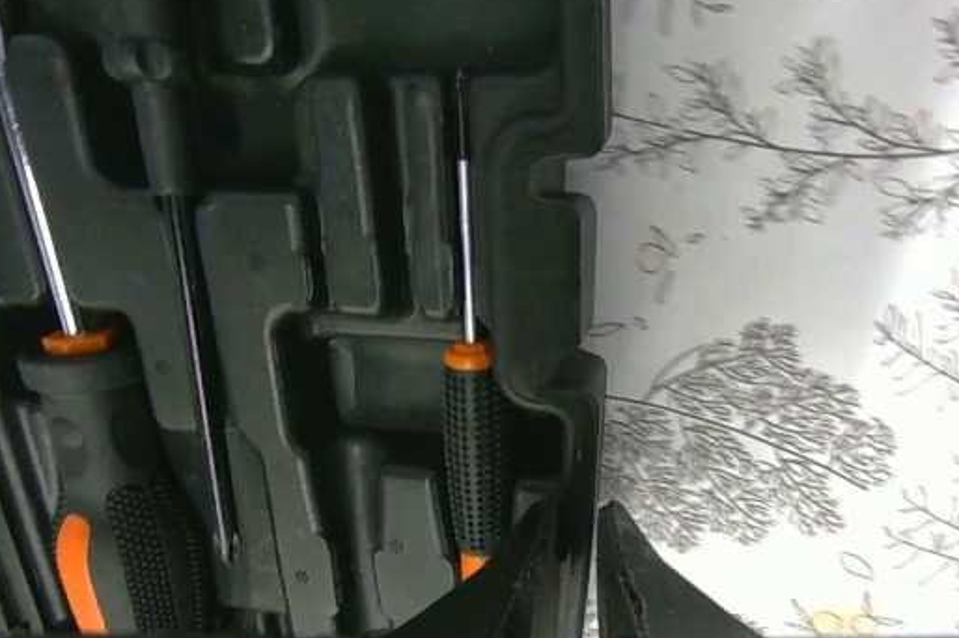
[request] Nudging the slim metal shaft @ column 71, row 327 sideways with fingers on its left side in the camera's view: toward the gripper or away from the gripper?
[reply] toward the gripper
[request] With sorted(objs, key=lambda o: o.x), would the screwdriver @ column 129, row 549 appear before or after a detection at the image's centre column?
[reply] before
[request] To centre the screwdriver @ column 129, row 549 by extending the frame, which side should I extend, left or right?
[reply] left
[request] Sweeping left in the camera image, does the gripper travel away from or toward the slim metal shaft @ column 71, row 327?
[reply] toward
